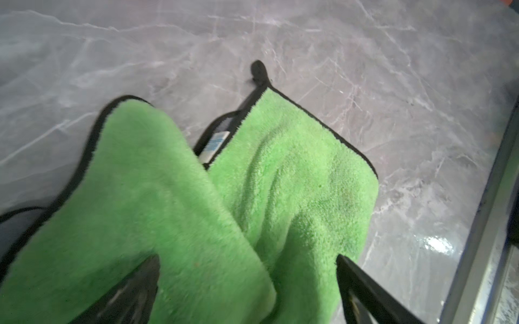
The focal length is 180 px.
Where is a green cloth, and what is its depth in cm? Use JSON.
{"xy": [247, 227], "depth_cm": 12.7}
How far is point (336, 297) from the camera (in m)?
0.114
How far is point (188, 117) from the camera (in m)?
0.153
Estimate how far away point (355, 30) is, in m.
0.215
